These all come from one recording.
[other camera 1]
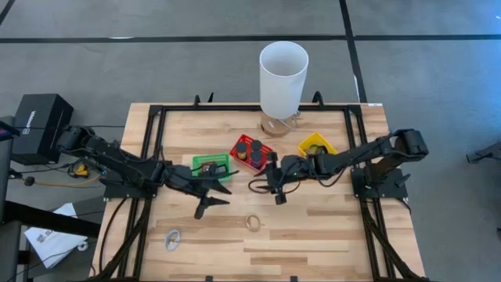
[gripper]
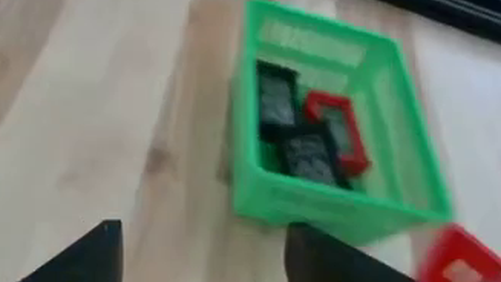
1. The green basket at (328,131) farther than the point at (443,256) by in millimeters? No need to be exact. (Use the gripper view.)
60 mm.
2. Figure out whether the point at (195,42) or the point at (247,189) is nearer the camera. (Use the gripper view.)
The point at (247,189).
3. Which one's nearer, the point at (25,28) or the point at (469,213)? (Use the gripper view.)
The point at (25,28).
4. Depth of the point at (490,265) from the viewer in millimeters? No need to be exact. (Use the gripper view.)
269 mm.
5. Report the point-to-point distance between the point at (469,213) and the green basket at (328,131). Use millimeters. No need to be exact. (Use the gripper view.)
127 mm.
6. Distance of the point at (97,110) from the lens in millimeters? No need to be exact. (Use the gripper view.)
301 mm.
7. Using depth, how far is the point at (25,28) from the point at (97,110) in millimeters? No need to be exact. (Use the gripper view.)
85 mm.
